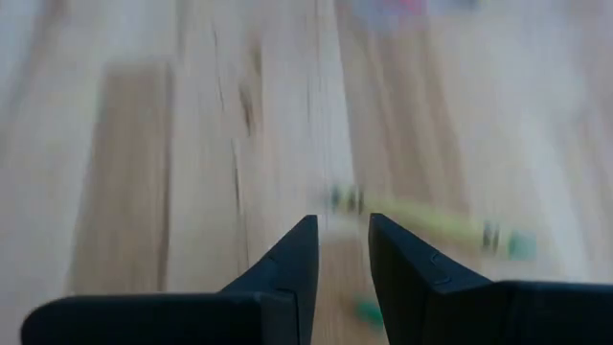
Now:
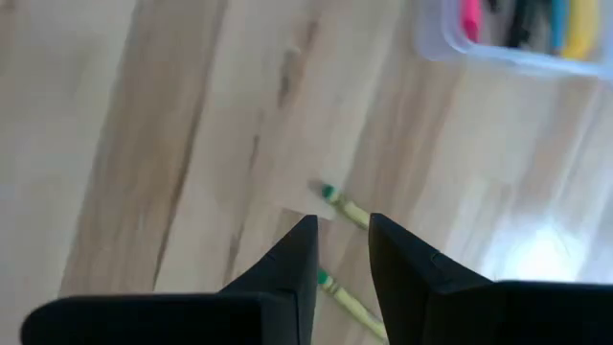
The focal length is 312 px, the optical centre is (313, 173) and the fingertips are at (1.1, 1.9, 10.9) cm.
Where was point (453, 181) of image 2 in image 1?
[495, 134]
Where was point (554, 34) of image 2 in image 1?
out of view
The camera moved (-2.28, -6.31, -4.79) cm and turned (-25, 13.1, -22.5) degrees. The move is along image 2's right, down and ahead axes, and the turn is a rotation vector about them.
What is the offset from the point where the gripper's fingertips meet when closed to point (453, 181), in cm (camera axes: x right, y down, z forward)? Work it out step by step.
Same point in image 1: (495, 134)
Lens distortion: small
Without the rotation = (495, 134) rotated by (25, -13.1, 22.5) degrees = (451, 59)
Disparity in y = 59 - 181 = -122 px
Pixels from centre = 59 - 173 = -114 px
Depth = (focal length * move down - pixels from centre * move ahead) / disparity = (312 * (-6.31) - (-114) * (-4.79)) / (-122) = (-1968.72 - 546.06) / (-122) = -2514.78 / (-122) = 20.6 cm
Right of the camera = (x - centre x) * depth / focal length = (453 - 313) * 20.6 / 312 = 9.2 cm
Down from the camera = (y - centre y) * depth / focal length = (181 - 173) * 20.6 / 312 = 0.5 cm
Offset = (right, down, depth) - fingertips = (9.2, 0.5, 20.6) - (1.1, 1.9, 10.9) = (8.1, -1.4, 9.7) cm
Is that point where the fingertips would close? no
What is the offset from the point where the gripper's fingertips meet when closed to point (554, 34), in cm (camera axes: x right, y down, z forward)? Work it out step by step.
Same point in image 1: out of view, so can't triangulate
Estimated depth ~ 18.9 cm
Right of the camera ~ 14.8 cm
Down from the camera ~ -8.6 cm
Offset = (right, down, depth) - fingertips = (14.8, -8.6, 18.9) - (1.1, 1.9, 10.9) = (13.7, -10.5, 8.0) cm
Is that point where the fingertips would close? no
